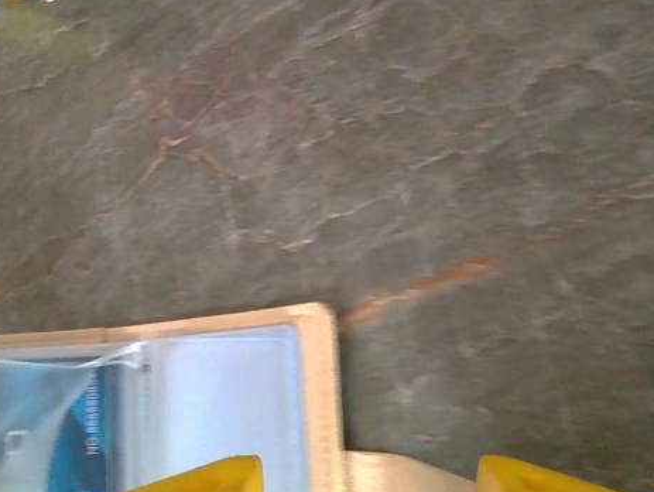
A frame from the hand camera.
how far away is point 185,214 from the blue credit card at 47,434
Approx. 8.6 centimeters
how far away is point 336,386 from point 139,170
Approx. 12.2 centimeters
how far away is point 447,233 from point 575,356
Approx. 4.4 centimeters
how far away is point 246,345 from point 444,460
Approx. 6.9 centimeters
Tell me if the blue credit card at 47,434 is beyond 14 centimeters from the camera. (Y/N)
Y
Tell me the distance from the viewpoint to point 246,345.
Approx. 17.0 centimeters
